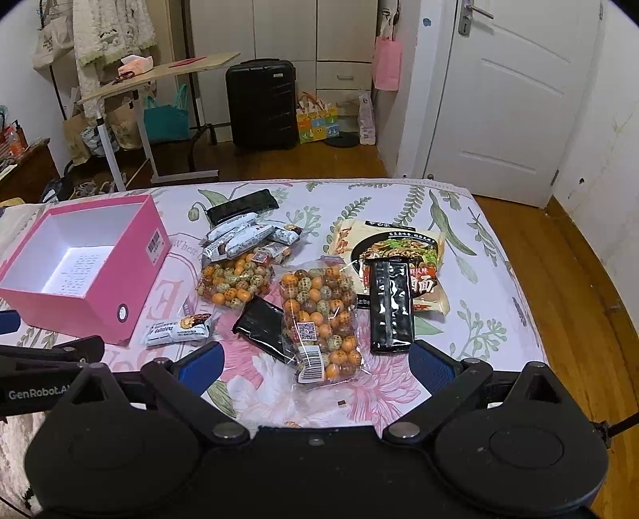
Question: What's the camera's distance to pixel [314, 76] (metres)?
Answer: Roughly 1.480 metres.

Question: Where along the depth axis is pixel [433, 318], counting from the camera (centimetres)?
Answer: Roughly 36.8 centimetres.

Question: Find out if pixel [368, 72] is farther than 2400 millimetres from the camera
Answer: Nope.

